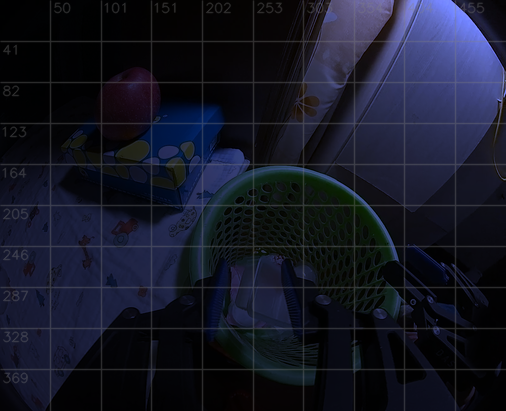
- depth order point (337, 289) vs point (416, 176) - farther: point (416, 176)
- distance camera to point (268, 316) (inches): 13
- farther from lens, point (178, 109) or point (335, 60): point (335, 60)
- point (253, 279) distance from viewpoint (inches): 15
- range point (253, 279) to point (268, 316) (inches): 3
